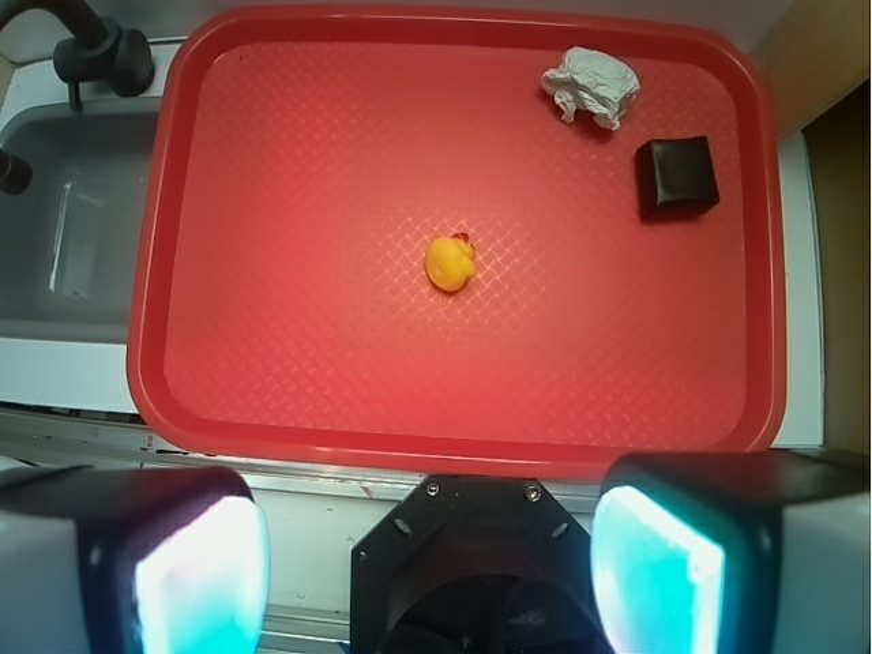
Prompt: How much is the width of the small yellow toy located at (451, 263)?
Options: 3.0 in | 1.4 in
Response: 1.4 in

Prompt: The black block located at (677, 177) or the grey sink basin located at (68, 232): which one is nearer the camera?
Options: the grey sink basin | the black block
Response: the black block

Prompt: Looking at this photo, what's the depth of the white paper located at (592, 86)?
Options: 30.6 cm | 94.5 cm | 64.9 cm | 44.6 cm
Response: 30.6 cm

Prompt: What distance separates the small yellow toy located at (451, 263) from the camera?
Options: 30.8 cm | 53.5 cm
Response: 30.8 cm

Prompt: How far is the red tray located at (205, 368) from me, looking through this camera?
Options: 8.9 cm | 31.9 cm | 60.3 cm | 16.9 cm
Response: 31.9 cm

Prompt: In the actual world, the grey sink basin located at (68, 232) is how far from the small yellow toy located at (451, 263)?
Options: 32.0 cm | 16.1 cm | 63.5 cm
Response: 32.0 cm

